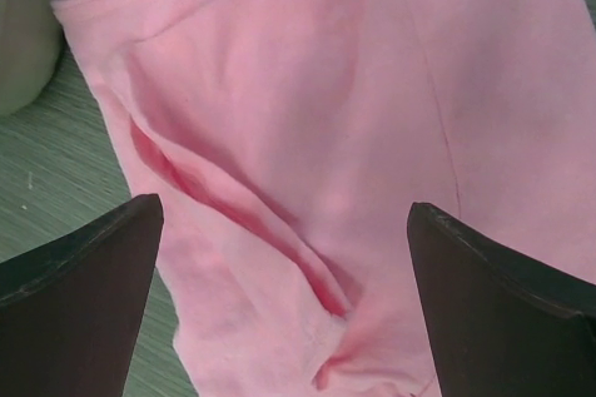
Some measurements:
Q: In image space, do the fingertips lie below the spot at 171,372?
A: No
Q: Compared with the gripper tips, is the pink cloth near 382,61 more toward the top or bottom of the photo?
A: Top
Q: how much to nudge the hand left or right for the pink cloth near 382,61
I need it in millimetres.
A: 40 millimetres to the right
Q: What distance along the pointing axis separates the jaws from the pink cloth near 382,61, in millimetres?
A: Around 78 millimetres
